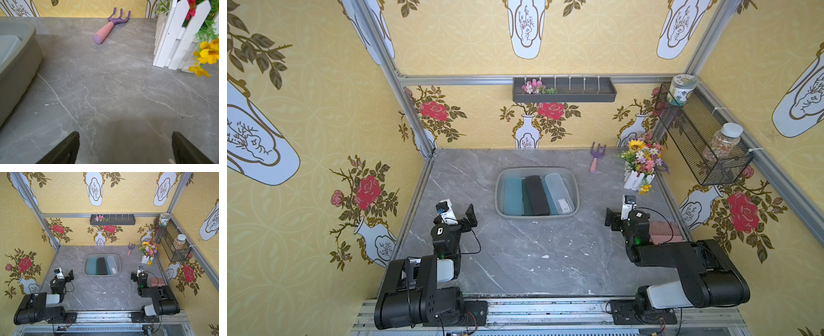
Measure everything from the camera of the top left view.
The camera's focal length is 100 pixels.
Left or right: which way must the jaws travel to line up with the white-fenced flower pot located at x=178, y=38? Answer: Compared with the jaws, the white-fenced flower pot located at x=178, y=38 is off to the right.
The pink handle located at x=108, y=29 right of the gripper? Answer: nope
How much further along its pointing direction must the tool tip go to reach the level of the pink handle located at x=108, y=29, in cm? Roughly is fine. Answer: Moving straight along its axis, the tool tip reaches the level of the pink handle located at x=108, y=29 after 28 centimeters.
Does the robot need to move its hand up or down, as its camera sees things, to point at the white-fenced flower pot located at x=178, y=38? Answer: Pointing the TCP at the white-fenced flower pot located at x=178, y=38 means moving it in the image up.
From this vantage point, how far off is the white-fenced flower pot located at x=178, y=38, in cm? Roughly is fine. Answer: The picture puts the white-fenced flower pot located at x=178, y=38 at a depth of 18 centimeters.
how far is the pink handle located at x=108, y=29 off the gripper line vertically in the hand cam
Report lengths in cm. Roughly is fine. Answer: In the gripper's frame, the pink handle located at x=108, y=29's up/down displacement from the approach line is 8 centimeters up.
